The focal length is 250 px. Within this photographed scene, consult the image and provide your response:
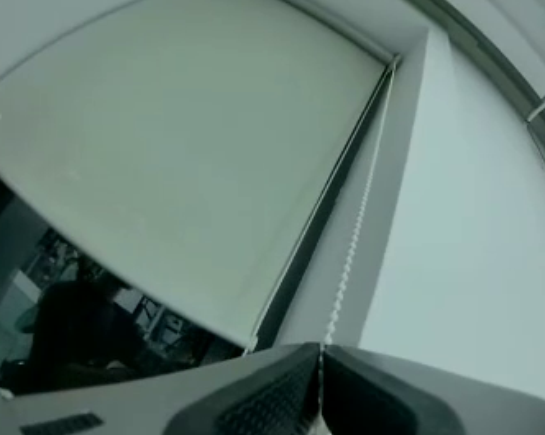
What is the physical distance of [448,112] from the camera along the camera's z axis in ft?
1.156

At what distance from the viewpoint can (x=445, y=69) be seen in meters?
0.456

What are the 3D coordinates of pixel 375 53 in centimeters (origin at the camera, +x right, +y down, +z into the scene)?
(35.8, -61.4, 76.3)

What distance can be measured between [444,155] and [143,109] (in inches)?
20.24

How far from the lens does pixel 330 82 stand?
625 millimetres

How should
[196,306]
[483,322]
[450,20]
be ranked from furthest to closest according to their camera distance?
1. [450,20]
2. [196,306]
3. [483,322]

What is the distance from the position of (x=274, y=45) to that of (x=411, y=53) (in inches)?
18.22

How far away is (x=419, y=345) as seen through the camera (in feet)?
0.557

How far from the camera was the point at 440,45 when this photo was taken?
0.555 meters

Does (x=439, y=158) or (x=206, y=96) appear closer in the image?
(x=439, y=158)

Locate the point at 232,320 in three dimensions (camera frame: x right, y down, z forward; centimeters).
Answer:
(-6.0, 14.7, 34.4)

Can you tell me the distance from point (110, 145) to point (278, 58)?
46.5 cm

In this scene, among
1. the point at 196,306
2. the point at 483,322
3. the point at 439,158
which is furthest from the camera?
the point at 196,306

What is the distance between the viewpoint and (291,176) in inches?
18.32

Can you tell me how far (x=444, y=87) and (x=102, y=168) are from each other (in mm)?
645

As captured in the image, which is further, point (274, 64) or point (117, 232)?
point (274, 64)

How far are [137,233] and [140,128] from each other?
0.193 meters

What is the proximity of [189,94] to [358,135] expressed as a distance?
39.8cm

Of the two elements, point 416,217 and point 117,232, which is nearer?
point 416,217

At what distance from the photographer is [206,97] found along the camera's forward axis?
480mm

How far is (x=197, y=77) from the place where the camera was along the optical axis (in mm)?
496

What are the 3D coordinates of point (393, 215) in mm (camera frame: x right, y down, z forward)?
(112, -1, 213)

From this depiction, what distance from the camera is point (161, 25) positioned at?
1.746 feet
